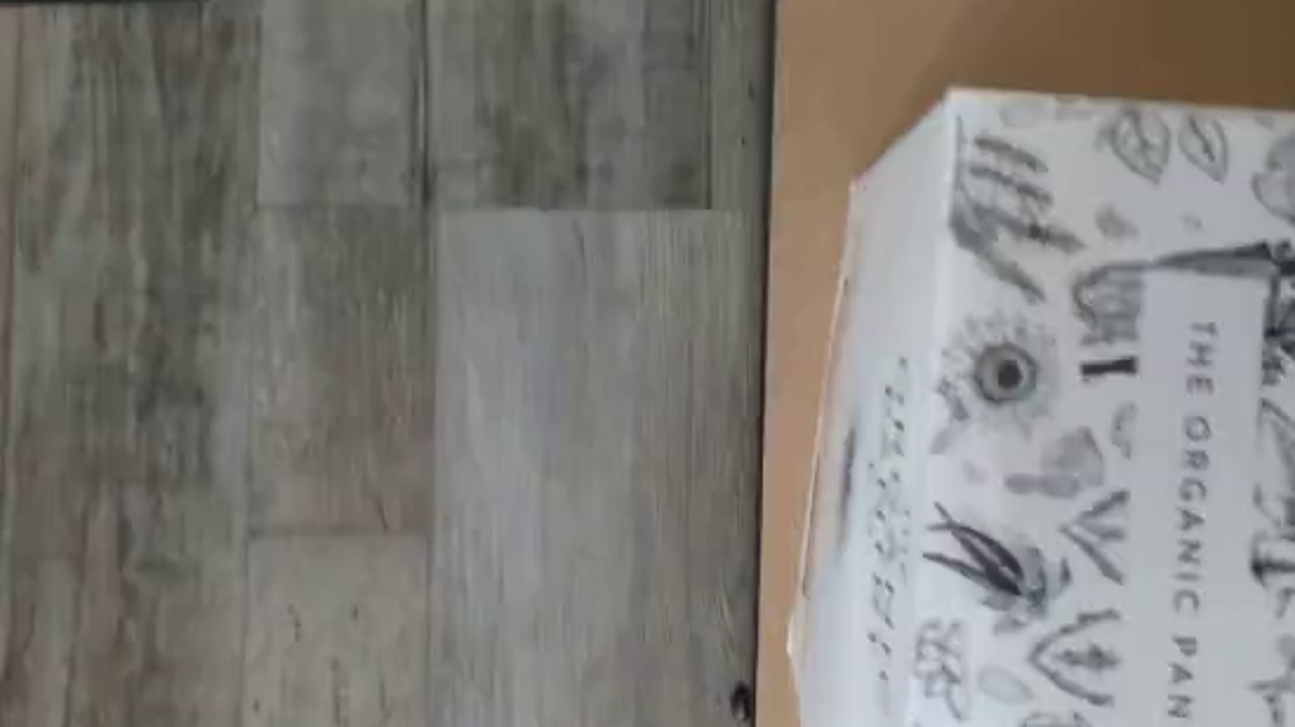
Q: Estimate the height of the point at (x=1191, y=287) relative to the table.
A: about 18.5 centimetres
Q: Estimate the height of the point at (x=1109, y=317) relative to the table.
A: about 18.5 centimetres
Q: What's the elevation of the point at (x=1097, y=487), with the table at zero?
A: about 18.6 centimetres
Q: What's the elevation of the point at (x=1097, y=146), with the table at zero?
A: about 18.3 centimetres
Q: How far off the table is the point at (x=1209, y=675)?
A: about 18.9 centimetres
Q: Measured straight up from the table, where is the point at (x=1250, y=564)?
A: about 18.8 centimetres
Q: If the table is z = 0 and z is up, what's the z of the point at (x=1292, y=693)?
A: about 19.0 centimetres
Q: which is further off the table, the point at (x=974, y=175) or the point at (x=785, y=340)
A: the point at (x=974, y=175)
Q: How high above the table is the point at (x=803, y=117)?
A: about 0.0 centimetres
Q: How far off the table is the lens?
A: about 35.5 centimetres
